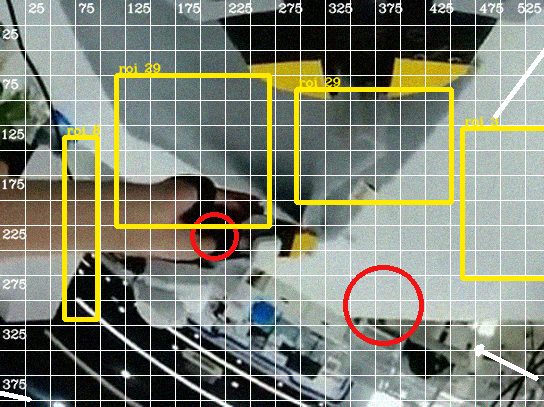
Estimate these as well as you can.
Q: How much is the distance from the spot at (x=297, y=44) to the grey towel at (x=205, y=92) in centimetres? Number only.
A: 20.2
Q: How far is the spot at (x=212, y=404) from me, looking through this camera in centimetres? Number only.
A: 465.3
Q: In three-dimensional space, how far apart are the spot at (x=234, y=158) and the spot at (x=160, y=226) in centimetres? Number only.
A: 13.2
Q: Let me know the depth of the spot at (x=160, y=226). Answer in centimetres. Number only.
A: 25.2
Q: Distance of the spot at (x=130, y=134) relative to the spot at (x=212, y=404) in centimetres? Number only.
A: 530.7
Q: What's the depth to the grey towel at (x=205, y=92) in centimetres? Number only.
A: 26.9
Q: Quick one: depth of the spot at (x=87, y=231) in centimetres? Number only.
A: 21.8
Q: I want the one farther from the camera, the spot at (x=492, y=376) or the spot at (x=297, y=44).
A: spot at (x=492, y=376)
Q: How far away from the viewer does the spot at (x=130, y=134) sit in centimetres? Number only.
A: 56.9
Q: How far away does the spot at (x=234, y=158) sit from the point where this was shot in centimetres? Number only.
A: 35.7
